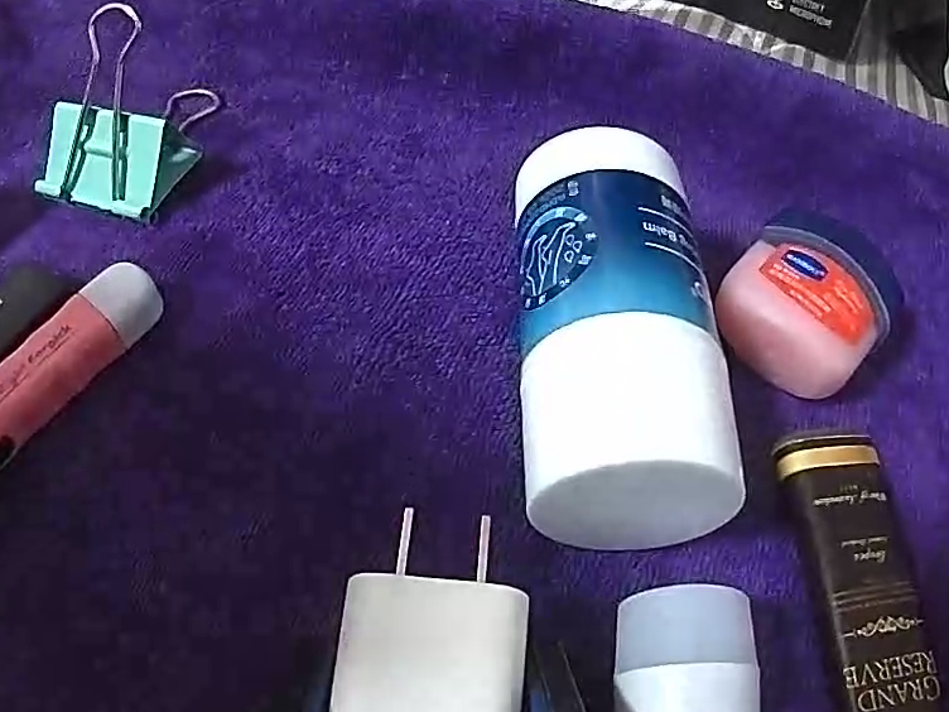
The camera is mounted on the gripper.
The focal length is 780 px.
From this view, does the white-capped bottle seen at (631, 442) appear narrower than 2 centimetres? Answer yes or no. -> No
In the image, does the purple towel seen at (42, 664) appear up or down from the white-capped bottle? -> Down
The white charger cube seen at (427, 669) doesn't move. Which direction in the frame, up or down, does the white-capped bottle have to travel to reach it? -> Down
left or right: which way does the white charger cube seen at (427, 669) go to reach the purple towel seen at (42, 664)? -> Left
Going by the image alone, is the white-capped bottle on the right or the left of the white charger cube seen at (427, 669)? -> Right
